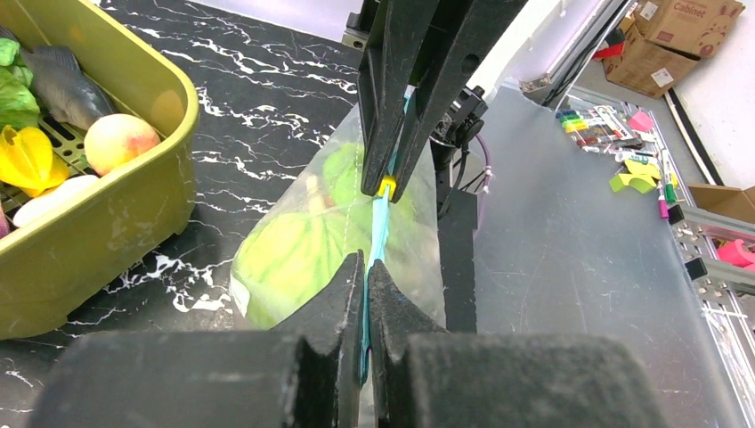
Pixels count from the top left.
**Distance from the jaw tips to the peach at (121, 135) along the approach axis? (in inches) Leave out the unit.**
9.0

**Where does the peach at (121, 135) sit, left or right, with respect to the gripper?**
left

